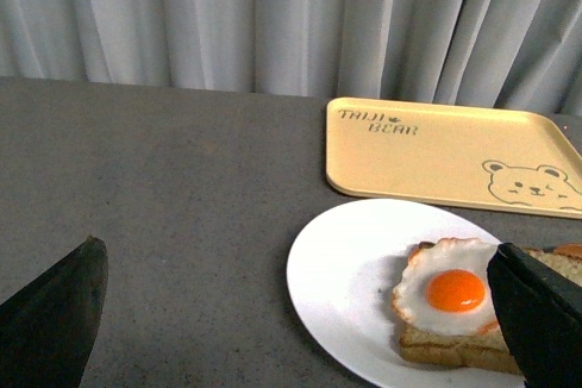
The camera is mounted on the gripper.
Question: Moving the plate at column 345, row 262 horizontally to reach the fried egg: right or left?
(1) right (2) left
Answer: 1

Question: do the fingertips overshoot the plate at column 345, row 262 when the gripper goes 4 inches forward?
(1) Yes (2) No
Answer: 2

Question: Would the gripper's fingertips pass the fried egg on a forward move of 16 inches?
(1) Yes (2) No
Answer: 1

